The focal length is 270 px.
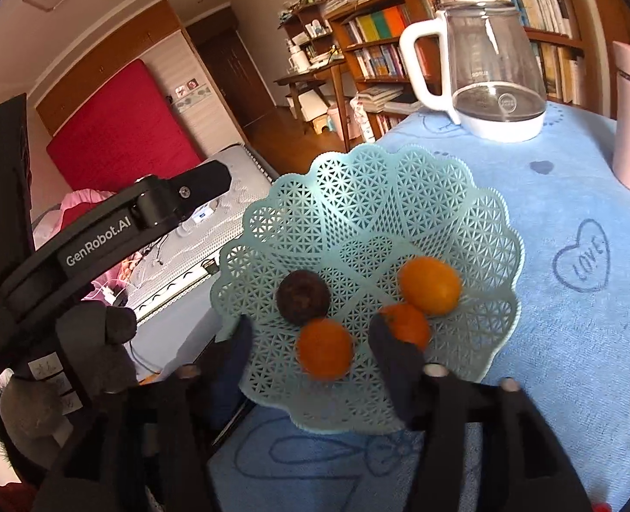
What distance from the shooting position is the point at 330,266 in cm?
23.3

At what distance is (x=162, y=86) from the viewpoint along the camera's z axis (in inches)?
100.51

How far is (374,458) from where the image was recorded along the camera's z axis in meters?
0.12

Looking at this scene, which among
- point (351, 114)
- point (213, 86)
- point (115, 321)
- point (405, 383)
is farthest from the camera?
point (213, 86)

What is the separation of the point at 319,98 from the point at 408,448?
3.22 m

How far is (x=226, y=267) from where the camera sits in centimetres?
20.5

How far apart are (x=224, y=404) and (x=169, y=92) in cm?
389.4

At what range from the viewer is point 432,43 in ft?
2.88

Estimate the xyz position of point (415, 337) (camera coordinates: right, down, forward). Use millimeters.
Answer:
(58, 48, 142)

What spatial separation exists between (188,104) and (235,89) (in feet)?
6.77

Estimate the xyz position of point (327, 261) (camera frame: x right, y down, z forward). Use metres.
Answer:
(0.011, 0.005, 0.238)

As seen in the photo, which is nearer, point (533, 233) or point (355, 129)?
point (533, 233)

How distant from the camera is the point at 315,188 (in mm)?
244

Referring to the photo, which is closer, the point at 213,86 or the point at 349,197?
the point at 349,197

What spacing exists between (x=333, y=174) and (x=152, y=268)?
1271 millimetres

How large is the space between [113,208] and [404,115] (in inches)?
70.29

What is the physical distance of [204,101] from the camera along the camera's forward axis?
2940 mm

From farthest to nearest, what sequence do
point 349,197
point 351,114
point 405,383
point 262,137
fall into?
point 262,137, point 351,114, point 349,197, point 405,383

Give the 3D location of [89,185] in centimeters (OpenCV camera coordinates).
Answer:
(-268.6, -81.7, 223.0)

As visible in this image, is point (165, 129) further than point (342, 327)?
Yes

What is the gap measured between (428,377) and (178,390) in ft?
0.24

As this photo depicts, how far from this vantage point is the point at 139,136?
2430 millimetres

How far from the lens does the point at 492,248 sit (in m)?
0.15
